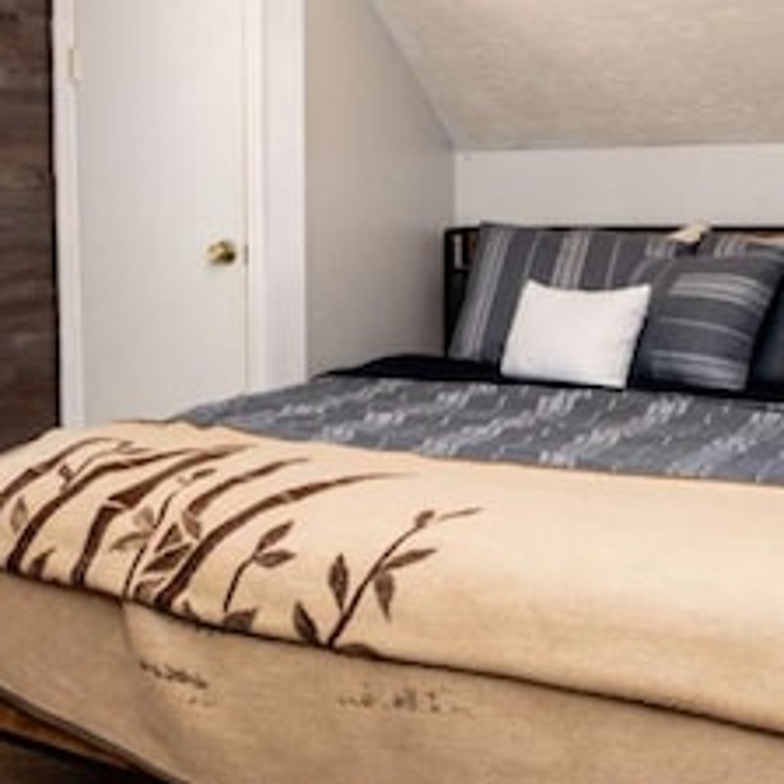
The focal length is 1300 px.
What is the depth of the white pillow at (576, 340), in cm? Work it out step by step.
Endpoints: (506, 336), (639, 336)
True size: about 33.5 cm
Size in the image = 639 - 506 = 133 px
Distance = focal length * true size / size in the image = 1300 * 33.5 / 133 = 327.4 cm
